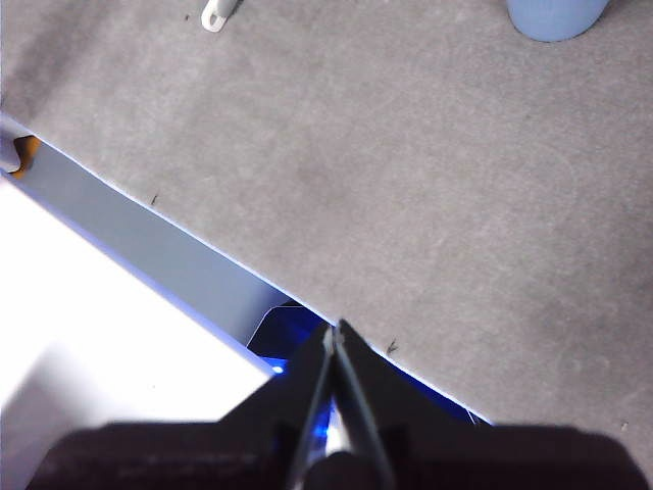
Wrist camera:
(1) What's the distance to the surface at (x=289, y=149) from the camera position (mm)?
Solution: The camera is 336 millimeters from the surface at (x=289, y=149).
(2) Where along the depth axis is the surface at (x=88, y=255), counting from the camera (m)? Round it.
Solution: Around 0.38 meters.
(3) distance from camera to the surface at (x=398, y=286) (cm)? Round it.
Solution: It's roughly 29 centimeters from the lens.
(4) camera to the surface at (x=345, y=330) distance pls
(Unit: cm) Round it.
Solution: Roughly 12 centimeters from the viewpoint.
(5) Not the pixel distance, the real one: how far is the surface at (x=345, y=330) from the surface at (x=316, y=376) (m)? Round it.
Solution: roughly 0.03 meters
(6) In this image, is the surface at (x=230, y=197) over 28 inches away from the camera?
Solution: no
